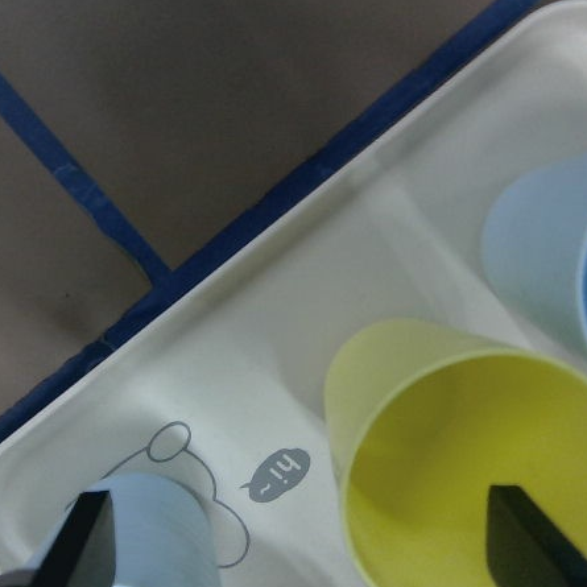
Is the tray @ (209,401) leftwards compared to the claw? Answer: Yes.
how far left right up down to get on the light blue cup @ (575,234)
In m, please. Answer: right by 0.066, up by 0.070
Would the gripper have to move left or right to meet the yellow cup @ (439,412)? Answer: right
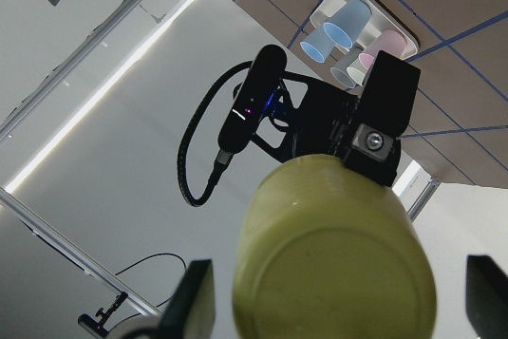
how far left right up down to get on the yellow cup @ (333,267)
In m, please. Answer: left by 0.003, up by 0.013
